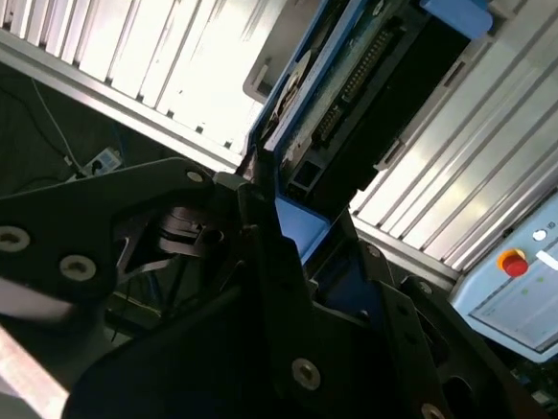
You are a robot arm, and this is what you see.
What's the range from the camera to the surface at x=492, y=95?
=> 44.7 cm.
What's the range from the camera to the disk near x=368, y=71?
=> 10.7 cm.
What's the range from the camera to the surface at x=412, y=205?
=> 51.8 cm.
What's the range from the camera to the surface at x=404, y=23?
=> 10.0 cm.
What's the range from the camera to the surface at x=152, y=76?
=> 43.7 cm.
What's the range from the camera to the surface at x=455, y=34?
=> 9.7 cm.
